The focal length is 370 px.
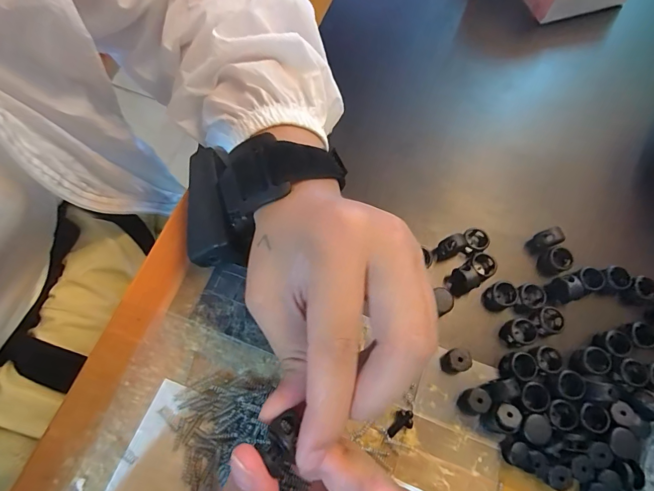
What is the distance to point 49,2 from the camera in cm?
19.0

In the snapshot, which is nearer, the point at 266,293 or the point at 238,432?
the point at 266,293

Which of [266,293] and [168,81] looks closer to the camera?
[266,293]

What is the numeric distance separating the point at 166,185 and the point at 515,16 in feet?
1.276

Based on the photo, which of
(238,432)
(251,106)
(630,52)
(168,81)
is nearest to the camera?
(238,432)

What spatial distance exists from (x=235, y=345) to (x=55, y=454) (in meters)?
0.109

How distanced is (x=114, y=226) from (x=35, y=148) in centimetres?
14.4

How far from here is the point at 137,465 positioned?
0.662 ft

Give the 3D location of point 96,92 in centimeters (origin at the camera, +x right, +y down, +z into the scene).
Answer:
(-17.0, -11.3, 27.5)

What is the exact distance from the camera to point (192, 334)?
0.227 meters

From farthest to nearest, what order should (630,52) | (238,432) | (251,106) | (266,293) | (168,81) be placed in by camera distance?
(630,52)
(168,81)
(251,106)
(238,432)
(266,293)

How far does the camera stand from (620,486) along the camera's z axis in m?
0.202

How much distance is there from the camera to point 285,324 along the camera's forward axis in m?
0.156

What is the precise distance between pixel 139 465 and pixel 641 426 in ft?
0.929

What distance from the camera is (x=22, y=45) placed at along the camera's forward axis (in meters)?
0.210

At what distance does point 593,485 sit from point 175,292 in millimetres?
262

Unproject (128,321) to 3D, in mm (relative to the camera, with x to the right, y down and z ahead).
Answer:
(-121, 47, 228)

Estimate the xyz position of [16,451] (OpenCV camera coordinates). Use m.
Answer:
(-0.238, 0.158, 0.286)

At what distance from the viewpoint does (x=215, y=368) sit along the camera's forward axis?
0.222 m

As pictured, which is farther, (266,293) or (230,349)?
(230,349)

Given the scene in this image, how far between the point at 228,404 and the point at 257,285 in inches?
3.56

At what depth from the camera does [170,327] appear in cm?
22.8

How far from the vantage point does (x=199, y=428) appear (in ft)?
0.677
